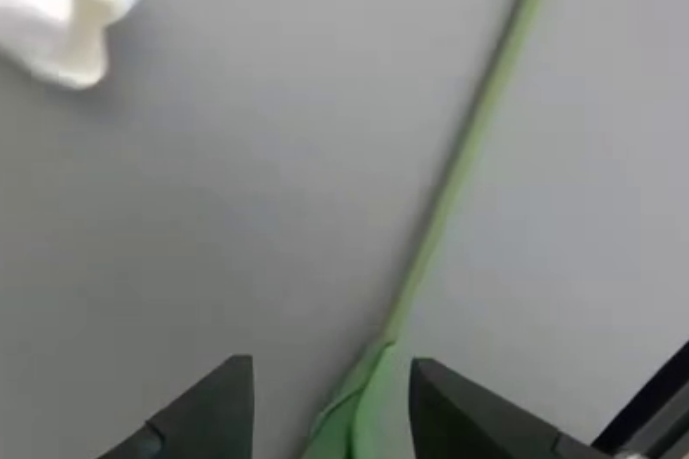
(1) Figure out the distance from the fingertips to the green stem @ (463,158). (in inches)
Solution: 2.5 in from the fingertips.
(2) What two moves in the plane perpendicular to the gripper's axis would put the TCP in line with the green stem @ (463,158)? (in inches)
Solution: Move 1.3 in to the right and 1.4 in up.
